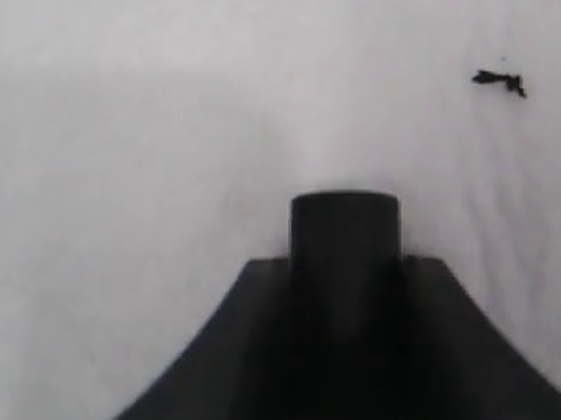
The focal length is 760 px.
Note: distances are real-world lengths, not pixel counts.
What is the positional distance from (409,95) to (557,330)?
0.04 metres

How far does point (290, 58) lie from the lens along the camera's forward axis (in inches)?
4.93

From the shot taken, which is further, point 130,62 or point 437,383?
point 130,62

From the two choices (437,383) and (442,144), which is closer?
(437,383)

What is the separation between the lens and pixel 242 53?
5.01 inches

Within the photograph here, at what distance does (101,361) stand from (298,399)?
0.115ft

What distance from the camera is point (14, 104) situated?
13.6cm

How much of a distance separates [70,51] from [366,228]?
2.48 inches

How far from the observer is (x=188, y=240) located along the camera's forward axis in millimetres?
125

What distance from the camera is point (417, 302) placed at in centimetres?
10.1

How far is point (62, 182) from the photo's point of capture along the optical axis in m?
0.13

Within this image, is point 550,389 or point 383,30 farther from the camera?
point 383,30

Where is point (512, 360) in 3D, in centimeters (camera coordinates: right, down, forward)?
(2.6, 1.7, 8.7)

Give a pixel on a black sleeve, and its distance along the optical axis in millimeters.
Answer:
(346, 225), 109 millimeters

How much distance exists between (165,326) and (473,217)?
0.166 ft

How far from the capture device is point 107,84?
0.13 metres

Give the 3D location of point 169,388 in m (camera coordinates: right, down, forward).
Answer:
(-0.011, 0.018, 0.084)

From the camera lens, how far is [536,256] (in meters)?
0.11
